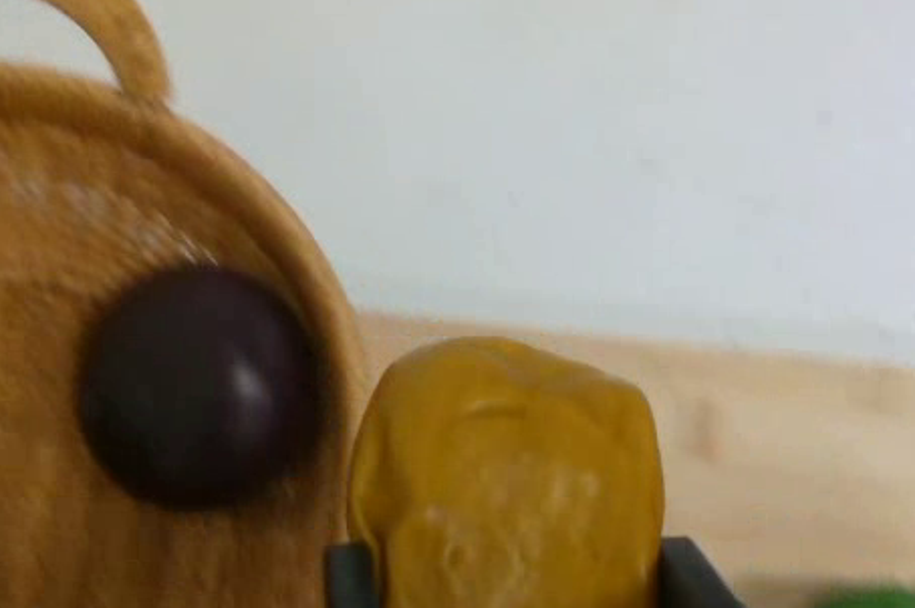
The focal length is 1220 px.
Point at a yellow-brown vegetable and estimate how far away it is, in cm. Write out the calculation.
Position in the image: (508, 480)
Edges: (377, 564), (656, 564)
Size in the image = 656 - 377 = 279 px
Actual size: about 4.2 cm
Distance from the camera = focal length * actual size / size in the image = 1220 * 4.2 / 279 = 18.4 cm
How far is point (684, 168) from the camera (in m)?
0.487
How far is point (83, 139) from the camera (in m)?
0.418
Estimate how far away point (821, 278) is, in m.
0.474
